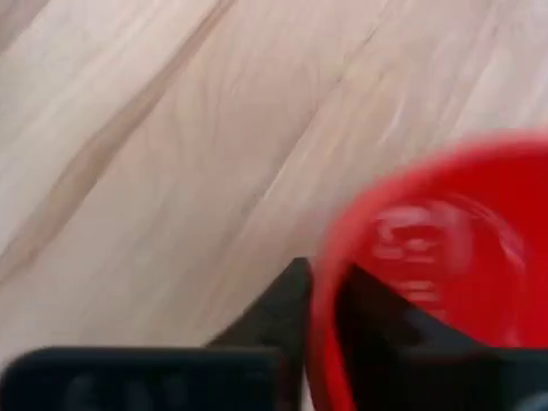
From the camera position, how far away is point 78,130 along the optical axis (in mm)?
119

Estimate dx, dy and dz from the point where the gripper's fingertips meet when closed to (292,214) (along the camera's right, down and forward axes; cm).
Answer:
(-0.6, -1.6, 1.8)

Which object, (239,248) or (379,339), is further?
(239,248)

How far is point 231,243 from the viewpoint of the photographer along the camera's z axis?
0.122 metres

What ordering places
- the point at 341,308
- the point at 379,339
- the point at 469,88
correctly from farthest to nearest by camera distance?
the point at 469,88, the point at 341,308, the point at 379,339

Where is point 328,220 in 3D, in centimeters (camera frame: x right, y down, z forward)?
(1.9, 0.5, 12.8)

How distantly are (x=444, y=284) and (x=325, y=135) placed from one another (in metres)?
0.065

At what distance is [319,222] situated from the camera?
0.128 m

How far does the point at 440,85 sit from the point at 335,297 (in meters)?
0.100

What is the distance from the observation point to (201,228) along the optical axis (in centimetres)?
12.1

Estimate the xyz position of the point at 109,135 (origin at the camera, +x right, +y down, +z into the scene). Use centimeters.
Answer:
(-5.3, -2.3, 12.0)

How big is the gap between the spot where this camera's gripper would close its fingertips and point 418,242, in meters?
0.036

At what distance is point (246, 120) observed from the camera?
0.128 meters

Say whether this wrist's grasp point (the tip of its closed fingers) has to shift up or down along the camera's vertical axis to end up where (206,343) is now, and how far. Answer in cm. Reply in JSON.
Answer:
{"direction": "down", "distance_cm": 2.4}

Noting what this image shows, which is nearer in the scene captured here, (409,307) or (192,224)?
(409,307)

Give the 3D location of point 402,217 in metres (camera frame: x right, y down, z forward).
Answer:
(0.041, 0.004, 0.118)

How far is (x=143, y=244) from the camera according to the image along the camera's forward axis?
117mm

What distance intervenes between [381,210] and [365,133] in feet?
0.105

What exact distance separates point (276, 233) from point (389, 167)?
49 mm

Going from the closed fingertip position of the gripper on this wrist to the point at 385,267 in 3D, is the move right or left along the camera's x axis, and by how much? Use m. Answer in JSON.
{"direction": "right", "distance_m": 0.024}

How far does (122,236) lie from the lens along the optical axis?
116mm

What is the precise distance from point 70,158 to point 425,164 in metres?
0.123

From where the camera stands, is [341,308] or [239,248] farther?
[239,248]

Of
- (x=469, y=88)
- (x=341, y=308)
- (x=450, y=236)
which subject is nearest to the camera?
(x=341, y=308)

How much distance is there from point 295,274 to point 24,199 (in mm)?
87

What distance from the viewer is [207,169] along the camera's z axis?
124 mm

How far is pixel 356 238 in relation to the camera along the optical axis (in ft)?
0.394
